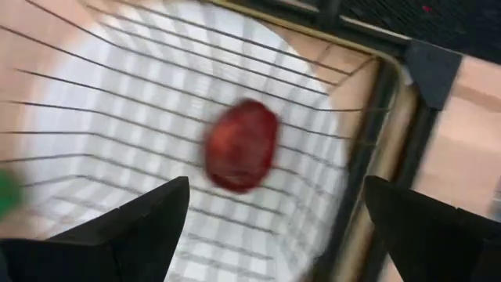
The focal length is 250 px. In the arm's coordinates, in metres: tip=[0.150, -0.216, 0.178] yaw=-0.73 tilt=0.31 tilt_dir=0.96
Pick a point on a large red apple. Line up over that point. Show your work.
Large red apple: at (240, 141)
Where the gripper would land: (268, 156)
Offset right in the image: about -0.023 m
Offset up in the image: about 0.014 m
Image right, in the arm's axes = (cos(yaw), sin(yaw)) = (cos(-0.73), sin(-0.73)) = (0.745, -0.667)
Image up, in the arm's axes = (-sin(yaw), cos(yaw)) = (0.667, 0.745)
Move = offset right * image right + offset up * image up = -0.023 * (0.745, -0.667) + 0.014 * (0.667, 0.745) = (-0.008, 0.026) m
New position = tip + move = (0.150, -0.216) + (-0.008, 0.026) = (0.142, -0.190) m
Length of the move = sqrt((-0.008)^2 + 0.026^2) = 0.027 m
Lined up before the move (within 0.02 m)? 0.027 >= 0.02, so no
